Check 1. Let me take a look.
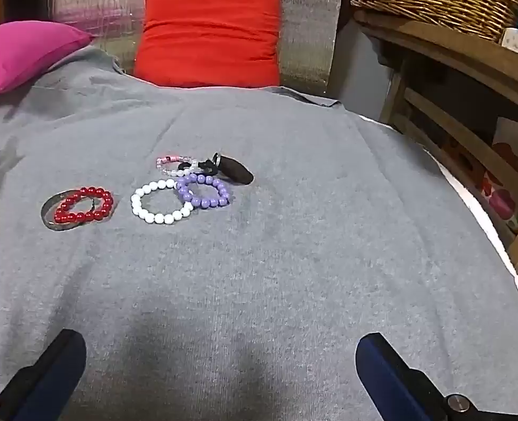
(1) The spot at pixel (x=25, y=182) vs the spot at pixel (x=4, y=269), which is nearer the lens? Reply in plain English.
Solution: The nearer one is the spot at pixel (x=4, y=269).
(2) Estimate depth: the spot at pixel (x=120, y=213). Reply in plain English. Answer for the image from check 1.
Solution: It's about 306 mm away.
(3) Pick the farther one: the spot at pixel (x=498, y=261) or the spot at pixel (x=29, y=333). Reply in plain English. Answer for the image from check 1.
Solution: the spot at pixel (x=498, y=261)
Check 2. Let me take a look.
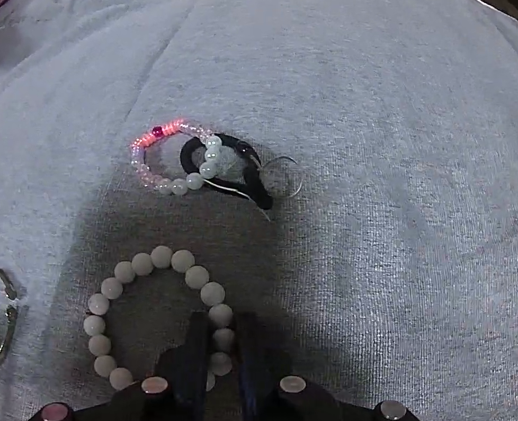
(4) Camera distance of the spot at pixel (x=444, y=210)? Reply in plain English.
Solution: Close to 143 mm.
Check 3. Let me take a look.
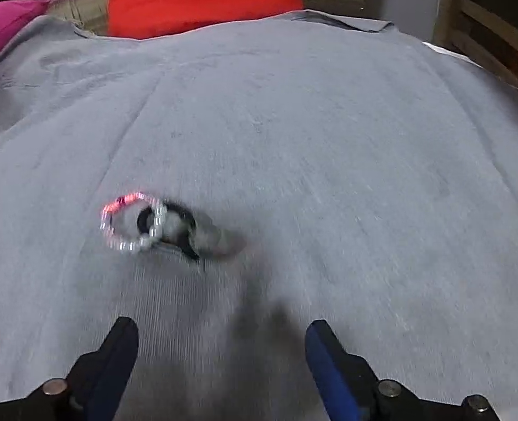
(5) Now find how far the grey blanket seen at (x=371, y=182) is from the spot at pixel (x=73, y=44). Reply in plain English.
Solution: Somewhere around 538 mm.
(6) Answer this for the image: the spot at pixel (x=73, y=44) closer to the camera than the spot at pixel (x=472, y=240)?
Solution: no
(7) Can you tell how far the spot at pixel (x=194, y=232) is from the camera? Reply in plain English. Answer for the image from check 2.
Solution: Around 144 mm.
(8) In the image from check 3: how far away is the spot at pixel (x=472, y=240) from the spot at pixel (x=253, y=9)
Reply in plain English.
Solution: 546 mm or so.
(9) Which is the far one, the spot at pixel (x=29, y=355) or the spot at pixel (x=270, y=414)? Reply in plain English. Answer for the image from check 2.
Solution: Probably the spot at pixel (x=29, y=355).
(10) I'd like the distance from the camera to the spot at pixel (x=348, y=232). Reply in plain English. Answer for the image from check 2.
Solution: Approximately 140 mm.
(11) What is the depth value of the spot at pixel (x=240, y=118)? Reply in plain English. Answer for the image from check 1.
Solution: Roughly 552 mm from the viewpoint.
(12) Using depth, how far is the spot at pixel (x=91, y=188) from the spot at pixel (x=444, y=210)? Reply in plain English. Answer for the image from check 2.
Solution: It comes to 186 mm.
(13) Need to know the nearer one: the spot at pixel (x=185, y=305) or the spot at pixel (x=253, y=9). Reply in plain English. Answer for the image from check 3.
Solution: It looks like the spot at pixel (x=185, y=305) is nearer.
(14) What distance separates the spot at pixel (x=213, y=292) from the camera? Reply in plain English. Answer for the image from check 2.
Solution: It's 125 mm away.
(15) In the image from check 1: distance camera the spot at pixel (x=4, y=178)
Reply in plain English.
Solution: Depth: 343 mm.
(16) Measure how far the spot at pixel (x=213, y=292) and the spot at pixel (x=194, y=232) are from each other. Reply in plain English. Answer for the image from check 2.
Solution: I get 31 mm.
